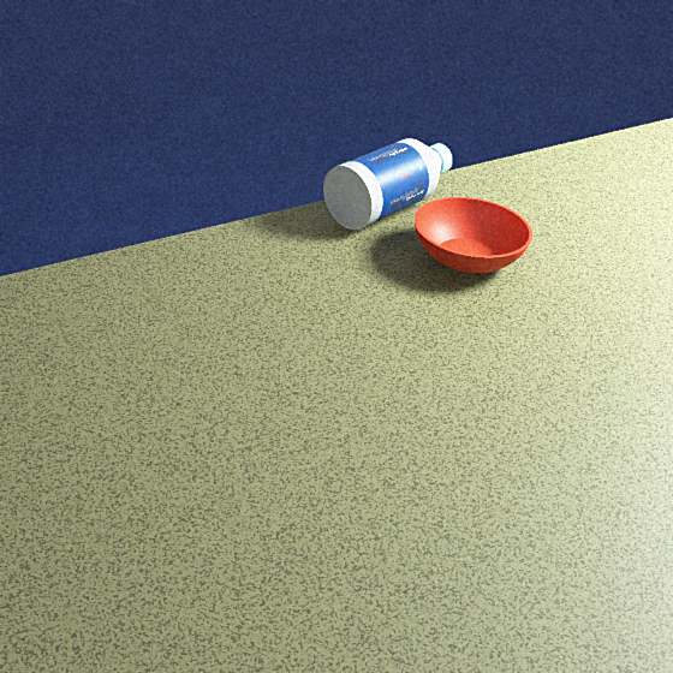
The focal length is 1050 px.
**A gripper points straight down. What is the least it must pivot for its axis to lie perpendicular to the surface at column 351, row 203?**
90°

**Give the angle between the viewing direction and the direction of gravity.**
54°

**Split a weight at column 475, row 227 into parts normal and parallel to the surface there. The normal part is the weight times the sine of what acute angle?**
47°

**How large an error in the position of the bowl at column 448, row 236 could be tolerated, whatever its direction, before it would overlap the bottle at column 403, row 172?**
2.5 centimeters

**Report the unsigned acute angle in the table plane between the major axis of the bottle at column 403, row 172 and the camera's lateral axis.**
46°

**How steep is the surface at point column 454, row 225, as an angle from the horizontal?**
45°

